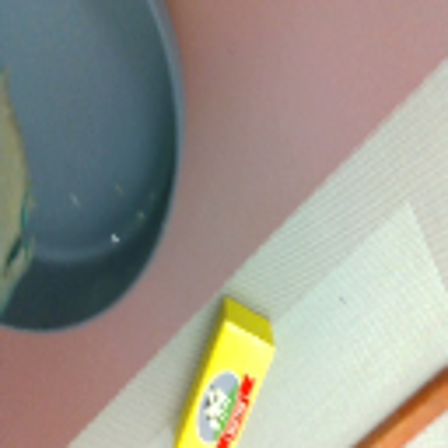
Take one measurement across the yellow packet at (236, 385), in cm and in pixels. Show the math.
Real span ≈ 3.5 cm
Opposite edges: (202, 372), (257, 393)
Span in pixels = √((257 − 202)² + (393 − 372)²) = 59 px
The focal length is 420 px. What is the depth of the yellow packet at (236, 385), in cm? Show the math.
Depth = focal length × real span / span in pixels = 420 × 3.5 / 59 = 24.9 cm
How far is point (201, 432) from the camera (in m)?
0.258
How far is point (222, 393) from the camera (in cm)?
25.2
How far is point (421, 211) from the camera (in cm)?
24.6
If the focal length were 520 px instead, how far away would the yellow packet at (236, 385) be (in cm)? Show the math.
Depth = focal length × real span / span in pixels = 520 × 3.5 / 59 = 30.8 cm
